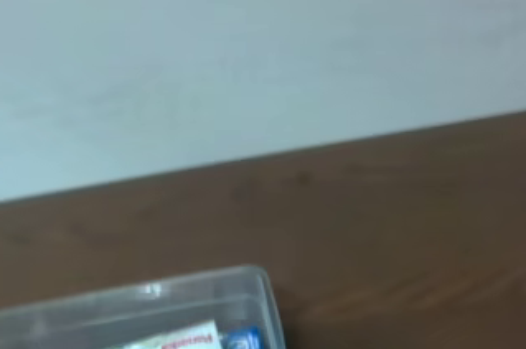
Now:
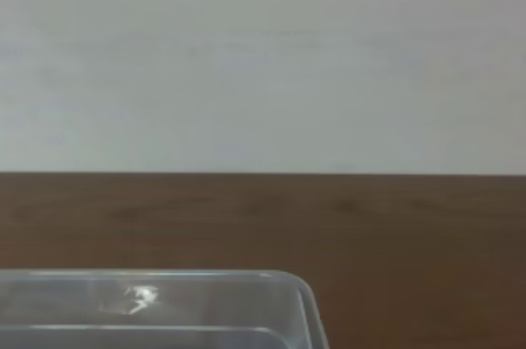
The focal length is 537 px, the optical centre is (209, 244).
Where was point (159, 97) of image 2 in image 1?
[151, 122]
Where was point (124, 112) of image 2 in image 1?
[128, 137]
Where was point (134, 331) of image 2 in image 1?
[175, 310]
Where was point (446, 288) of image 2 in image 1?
[365, 236]
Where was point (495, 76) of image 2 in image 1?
[393, 64]
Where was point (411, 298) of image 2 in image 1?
[343, 247]
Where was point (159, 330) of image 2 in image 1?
[188, 307]
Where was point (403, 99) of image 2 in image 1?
[329, 92]
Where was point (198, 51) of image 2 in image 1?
[174, 86]
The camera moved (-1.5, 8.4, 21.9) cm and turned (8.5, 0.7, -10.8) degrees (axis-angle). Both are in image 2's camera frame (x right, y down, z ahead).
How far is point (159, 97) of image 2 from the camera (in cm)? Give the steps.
Match in image 1: (151, 122)
Lens distortion: small
Corrected for the turn = (151, 122) rotated by (-8.5, -0.7, 10.8) degrees = (162, 194)
Parallax in y = 194 - 97 = 97 px
Pixels from centre = 194 - 244 = -50 px
Depth = (focal length × move down - pixels from centre × move ahead) / parallax = (537 × 8.4 - (-50) × 21.9) / 97 = (4510.8 - (-1095)) / 97 = 5605.8 / 97 = 57.8 cm
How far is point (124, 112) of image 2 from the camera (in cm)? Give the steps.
Match in image 1: (128, 137)
Lens distortion: small
Corrected for the turn = (128, 137) rotated by (-8.5, -0.7, 10.8) degrees = (137, 204)
Parallax in y = 204 - 112 = 92 px
Pixels from centre = 204 - 244 = -40 px
Depth = (focal length × move down - pixels from centre × move ahead) / parallax = (537 × 8.4 - (-40) × 21.9) / 92 = (4510.8 - (-876)) / 92 = 5386.8 / 92 = 58.6 cm
